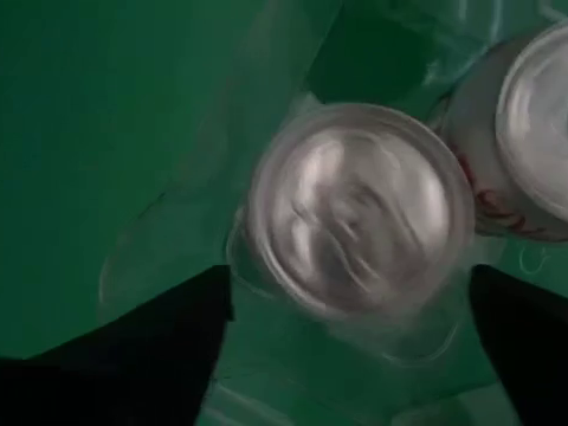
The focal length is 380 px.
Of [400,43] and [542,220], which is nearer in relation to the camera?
[542,220]

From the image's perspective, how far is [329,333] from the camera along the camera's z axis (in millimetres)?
235

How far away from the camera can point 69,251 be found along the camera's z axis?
252mm

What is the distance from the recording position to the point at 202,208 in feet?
0.802

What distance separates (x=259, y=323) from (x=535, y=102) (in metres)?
0.190

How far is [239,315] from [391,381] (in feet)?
0.333

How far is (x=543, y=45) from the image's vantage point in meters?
0.100

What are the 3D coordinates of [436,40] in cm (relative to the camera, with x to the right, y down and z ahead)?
(9.4, -10.6, 23.1)

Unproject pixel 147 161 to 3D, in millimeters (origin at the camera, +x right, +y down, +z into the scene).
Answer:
(-86, -32, 248)

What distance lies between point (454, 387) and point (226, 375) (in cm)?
14.1

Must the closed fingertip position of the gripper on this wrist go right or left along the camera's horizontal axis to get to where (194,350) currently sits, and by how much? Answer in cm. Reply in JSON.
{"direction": "left", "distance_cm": 3.7}

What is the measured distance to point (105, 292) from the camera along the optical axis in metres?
0.249

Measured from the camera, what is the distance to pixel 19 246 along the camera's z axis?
0.838 feet

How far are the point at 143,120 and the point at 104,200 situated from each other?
0.057 meters

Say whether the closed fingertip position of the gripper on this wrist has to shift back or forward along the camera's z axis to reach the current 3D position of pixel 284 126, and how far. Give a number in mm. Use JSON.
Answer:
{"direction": "forward", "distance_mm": 131}

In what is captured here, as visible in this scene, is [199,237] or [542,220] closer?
[542,220]

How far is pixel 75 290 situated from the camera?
0.825ft

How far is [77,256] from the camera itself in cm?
25.2

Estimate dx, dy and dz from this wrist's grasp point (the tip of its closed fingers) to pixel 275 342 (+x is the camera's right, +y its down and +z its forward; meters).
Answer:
(-0.023, 0.061, 0.130)

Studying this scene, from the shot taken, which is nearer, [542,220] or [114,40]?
[542,220]

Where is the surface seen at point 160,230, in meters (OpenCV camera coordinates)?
(-0.077, 0.011, 0.247)

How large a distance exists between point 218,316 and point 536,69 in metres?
0.108

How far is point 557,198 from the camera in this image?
0.328ft

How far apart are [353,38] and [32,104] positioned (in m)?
0.208

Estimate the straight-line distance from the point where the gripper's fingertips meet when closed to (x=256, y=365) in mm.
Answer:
155
